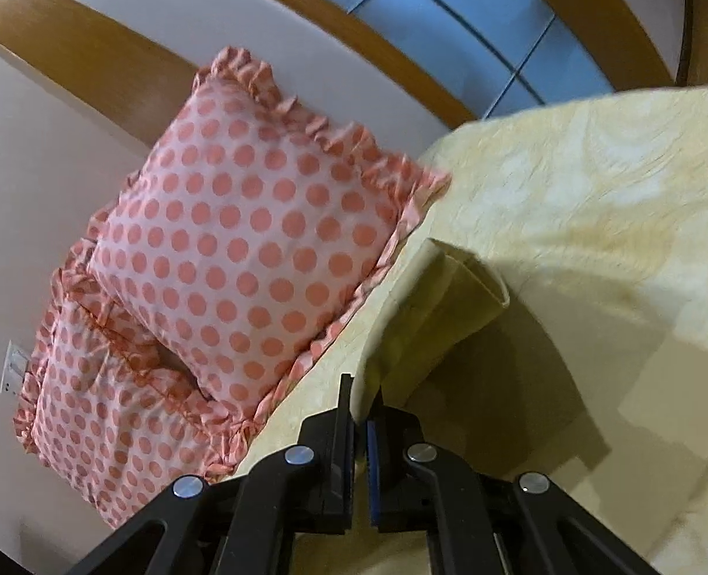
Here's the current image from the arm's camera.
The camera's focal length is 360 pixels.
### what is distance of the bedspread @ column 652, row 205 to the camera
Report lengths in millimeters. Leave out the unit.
140

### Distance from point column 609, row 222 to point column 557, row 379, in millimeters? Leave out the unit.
97

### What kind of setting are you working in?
You asked about the setting: I'm working over what looks like a bed, with a pale yellow cover and polka-dot pillows on it.

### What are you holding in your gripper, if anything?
A fold of yellowish fabric.

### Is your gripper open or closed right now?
Nearly closed, pinching something.

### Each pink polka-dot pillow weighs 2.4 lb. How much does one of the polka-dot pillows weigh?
Each polka-dot pillow weighs 2.4 lb.

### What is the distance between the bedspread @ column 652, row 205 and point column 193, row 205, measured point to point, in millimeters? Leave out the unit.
464

